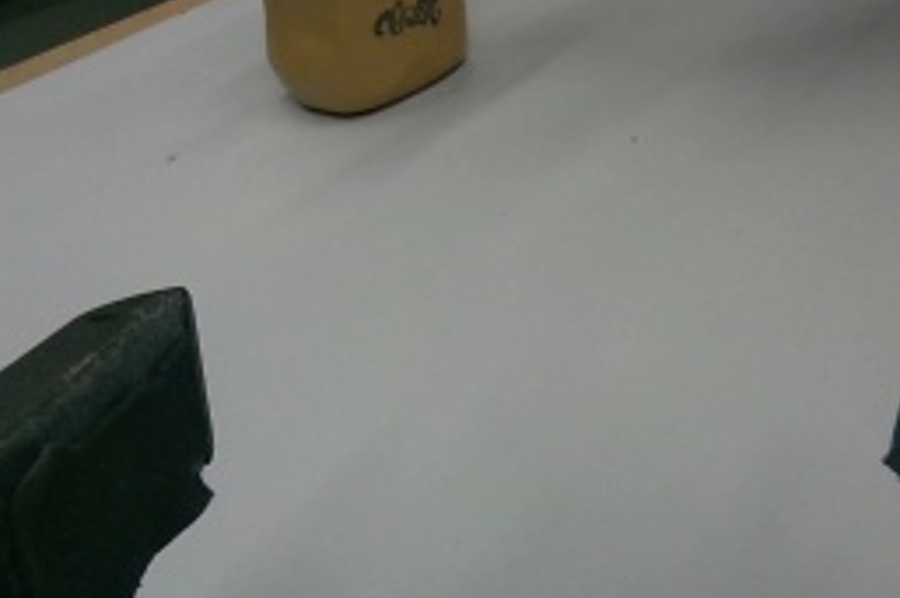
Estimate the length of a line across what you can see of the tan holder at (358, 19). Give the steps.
Actual size ≈ 7.8 cm
Opposite edges: (267, 26), (464, 26)
Size in pixels = 464 − 267 = 197 px
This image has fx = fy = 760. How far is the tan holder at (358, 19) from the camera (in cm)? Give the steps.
Distance from the camera = focal length × actual size ÷ size in pixels = 760 × 7.8 ÷ 197 = 30.1 cm
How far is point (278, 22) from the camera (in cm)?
29.3
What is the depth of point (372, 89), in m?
0.300
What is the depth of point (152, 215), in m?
0.272
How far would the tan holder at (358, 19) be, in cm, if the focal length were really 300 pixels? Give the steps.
Distance from the camera = focal length × actual size ÷ size in pixels = 300 × 7.8 ÷ 197 = 11.9 cm
